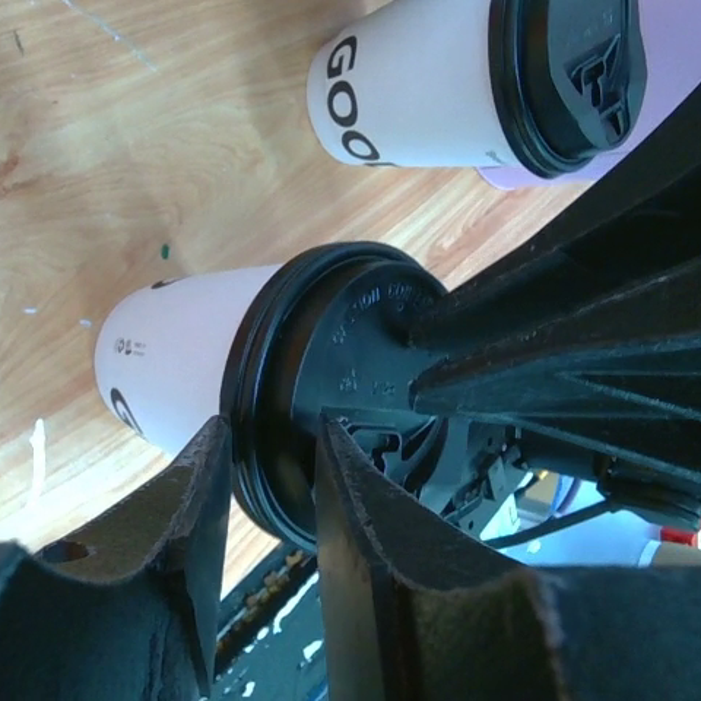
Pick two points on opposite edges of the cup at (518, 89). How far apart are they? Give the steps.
Physical size: about 13.7 cm
Endpoints: (307, 89), (643, 89)
Apparent size = 643 - 307 = 336 px
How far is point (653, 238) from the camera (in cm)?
13.8
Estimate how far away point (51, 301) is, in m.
0.227
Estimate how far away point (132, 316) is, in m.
0.221
